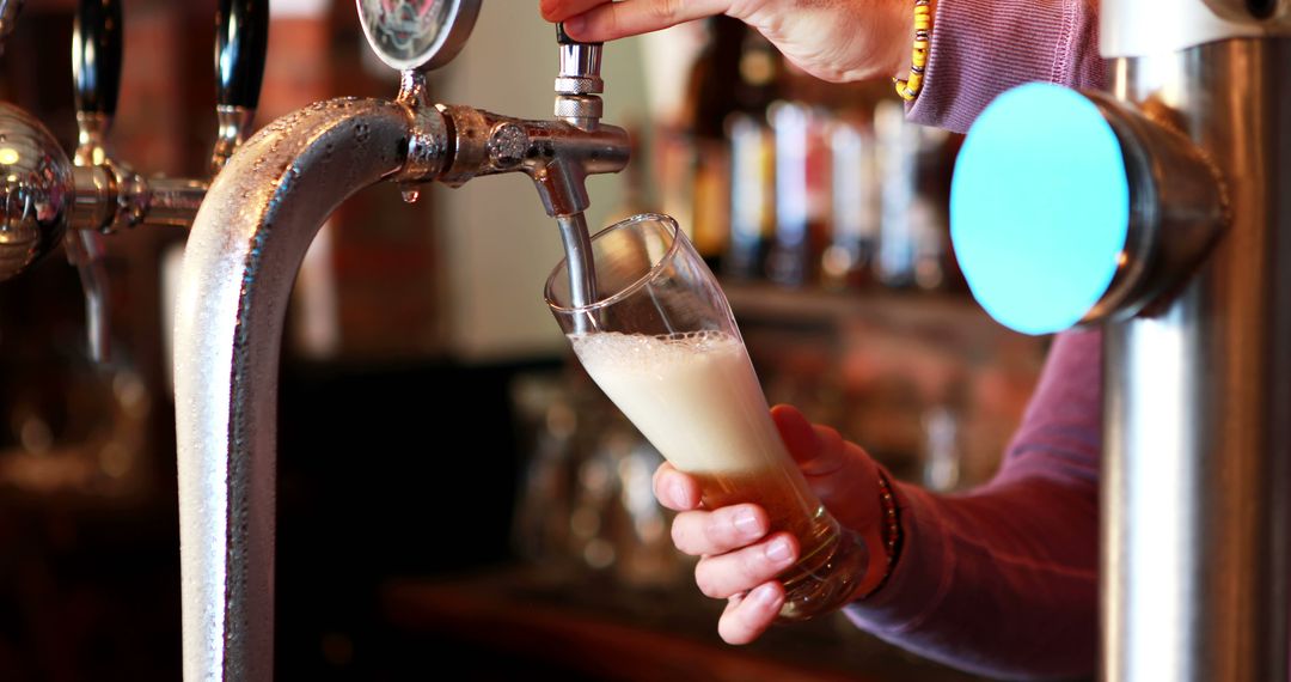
In real life, the blurred liquor bottle seen at column 752, row 159 is about 0.26 metres long.
